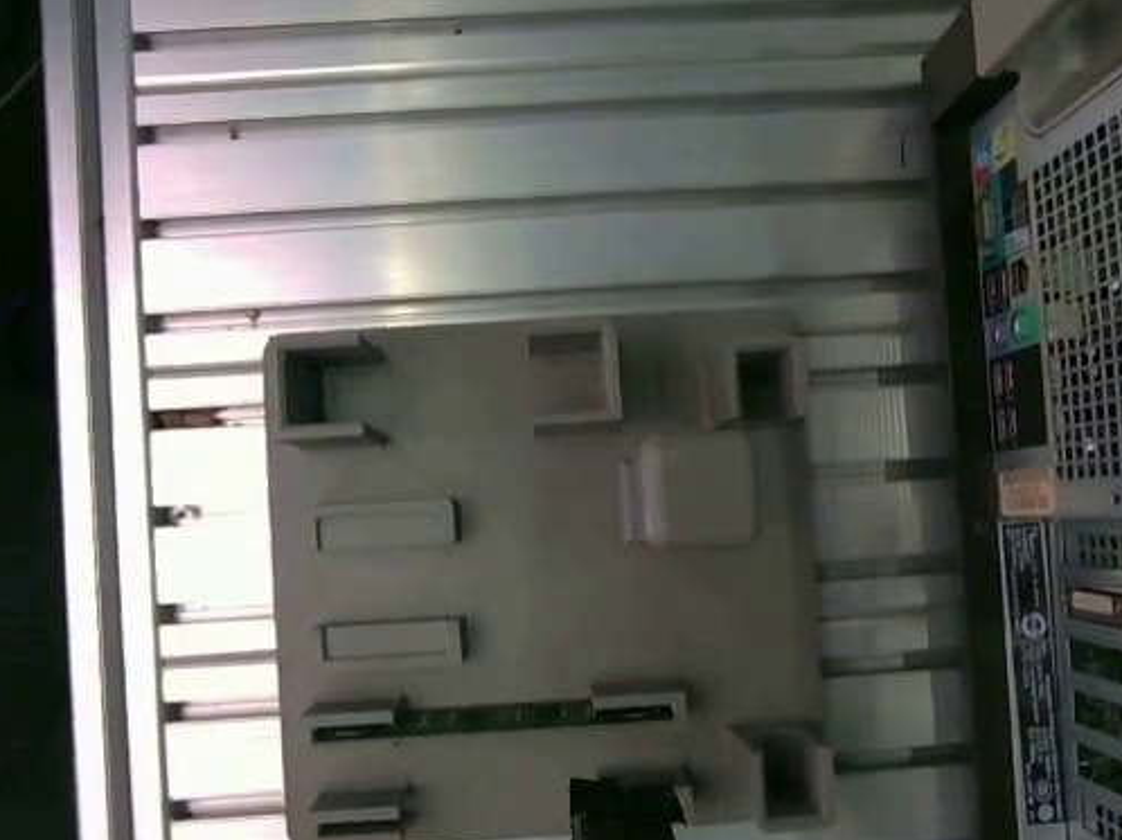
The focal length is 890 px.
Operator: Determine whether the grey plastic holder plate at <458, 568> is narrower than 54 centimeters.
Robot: Yes.
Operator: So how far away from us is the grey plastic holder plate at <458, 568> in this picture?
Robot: 36 centimeters.
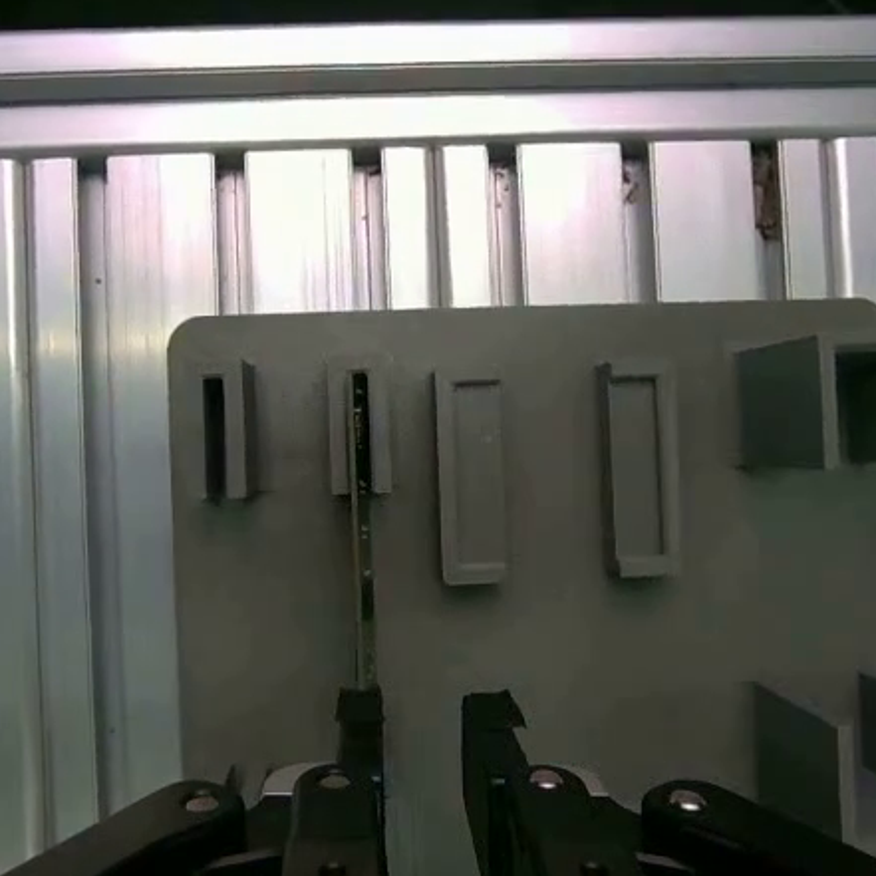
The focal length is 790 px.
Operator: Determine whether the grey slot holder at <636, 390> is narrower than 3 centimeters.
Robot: Yes.
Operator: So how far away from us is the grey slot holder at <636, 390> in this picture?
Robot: 21 centimeters.
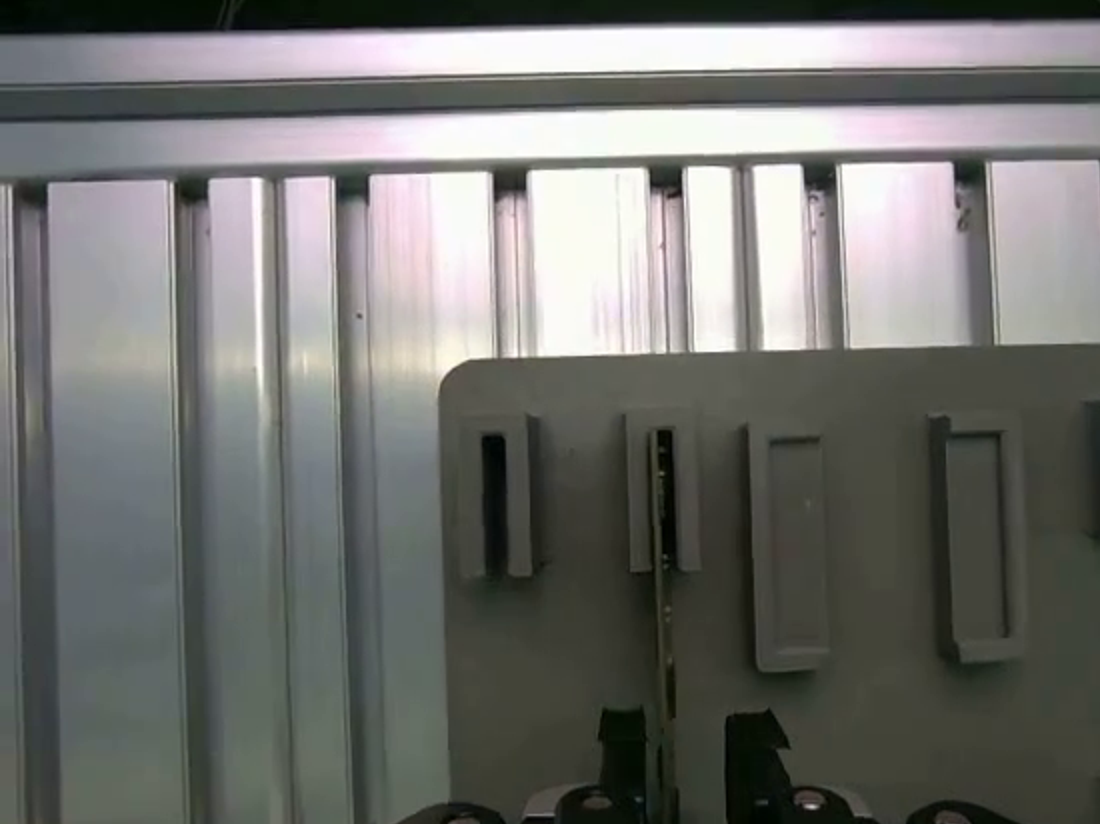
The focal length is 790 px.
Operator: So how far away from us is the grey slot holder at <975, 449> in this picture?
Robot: 19 centimeters.
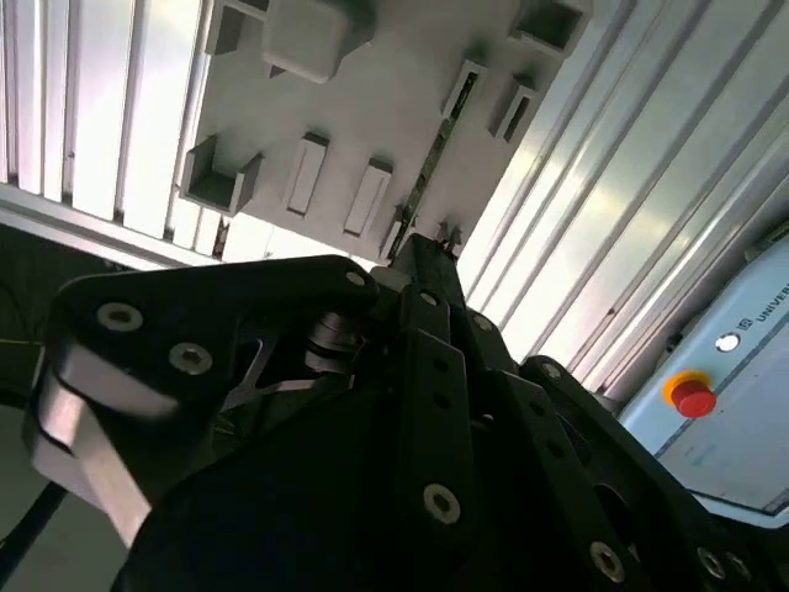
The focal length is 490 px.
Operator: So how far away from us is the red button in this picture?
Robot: 37 centimeters.
